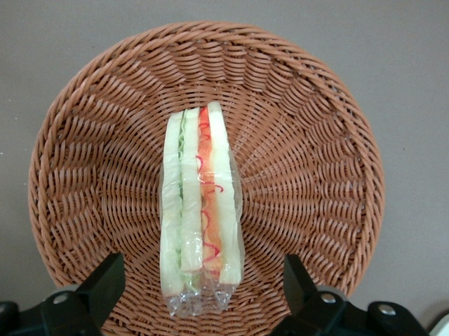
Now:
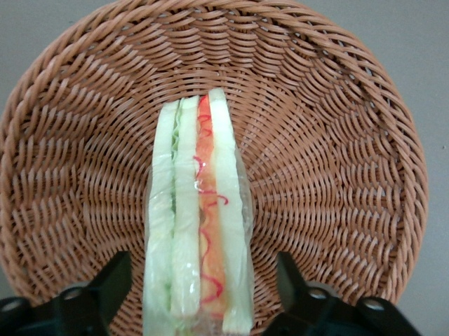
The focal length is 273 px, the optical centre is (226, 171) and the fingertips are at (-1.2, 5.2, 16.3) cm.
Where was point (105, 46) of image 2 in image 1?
[125, 69]
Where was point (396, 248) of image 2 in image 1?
[361, 230]
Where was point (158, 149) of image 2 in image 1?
[168, 150]
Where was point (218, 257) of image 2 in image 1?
[216, 229]
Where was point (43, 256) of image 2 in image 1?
[69, 241]
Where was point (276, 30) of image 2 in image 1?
[261, 56]
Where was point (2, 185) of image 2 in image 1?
[40, 180]
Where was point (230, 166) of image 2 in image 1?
[225, 163]
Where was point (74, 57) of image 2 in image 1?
[100, 78]
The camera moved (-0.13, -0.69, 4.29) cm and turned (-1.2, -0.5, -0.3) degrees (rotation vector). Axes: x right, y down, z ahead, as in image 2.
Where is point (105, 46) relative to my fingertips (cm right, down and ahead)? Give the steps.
Match in image 1: (125, 69)
Lens distortion: small
Without the rotation = (125, 69) rotated by (1.2, 0.5, 0.3) degrees = (127, 62)
Shift in x = 127 − 105 = 22 px
Pixels from centre = 127 − 226 = -99 px
Depth = (focal length × move right − pixels from centre × move ahead) ÷ shift = (273 × (-0.13) − (-99) × 4.29) ÷ 22 = (-35.49 − (-424.71)) ÷ 22 = 389.22 ÷ 22 = 17.7 cm
Right of the camera = (x − centre x) × depth ÷ focal length = (105 − 226) × 17.7 ÷ 273 = -7.8 cm
Down from the camera = (y − centre y) × depth ÷ focal length = (46 − 171) × 17.7 ÷ 273 = -8.1 cm
Offset = (right, down, depth) − fingertips = (-7.8, -8.1, 17.7) − (-1.2, 5.2, 16.3) = (-6.6, -13.3, 1.4) cm
Between the fingers? no
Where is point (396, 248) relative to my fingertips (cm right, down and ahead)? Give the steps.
Match in image 1: (361, 230)
Lens distortion: small
Without the rotation = (361, 230) rotated by (1.2, 0.5, 0.3) degrees = (363, 225)
Shift in x = 363 − 396 = -33 px
Pixels from centre = 363 − 226 = 137 px
Depth = (focal length × move right − pixels from centre × move ahead) ÷ shift = (273 × (-0.13) − 137 × 4.29) ÷ (-33) = (-35.49 − 587.73) ÷ (-33) = -623.22 ÷ (-33) = 18.9 cm
Right of the camera = (x − centre x) × depth ÷ focal length = (396 − 226) × 18.9 ÷ 273 = 11.8 cm
Down from the camera = (y − centre y) × depth ÷ focal length = (248 − 171) × 18.9 ÷ 273 = 5.3 cm
Offset = (right, down, depth) − fingertips = (11.8, 5.3, 18.9) − (-1.2, 5.2, 16.3) = (13.0, 0.1, 2.6) cm
Between the fingers? no
